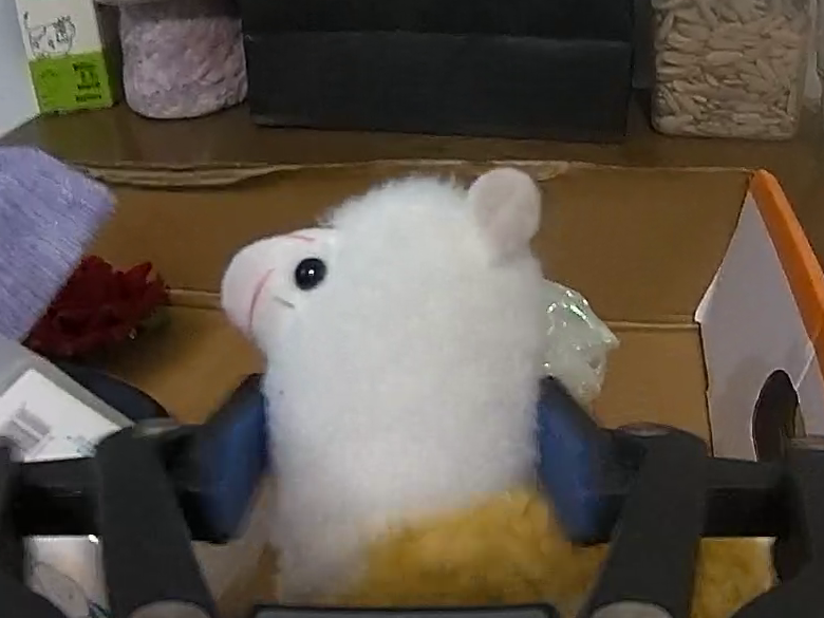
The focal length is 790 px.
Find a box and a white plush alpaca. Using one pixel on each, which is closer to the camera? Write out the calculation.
Box: at (71, 47), depth ≈ 59.3 cm
White plush alpaca: at (393, 322), depth ≈ 12.6 cm
Compare the depths: 12.6 < 59.3
Answer: white plush alpaca
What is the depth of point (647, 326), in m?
0.297
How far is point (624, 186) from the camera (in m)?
0.275
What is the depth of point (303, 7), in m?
0.501
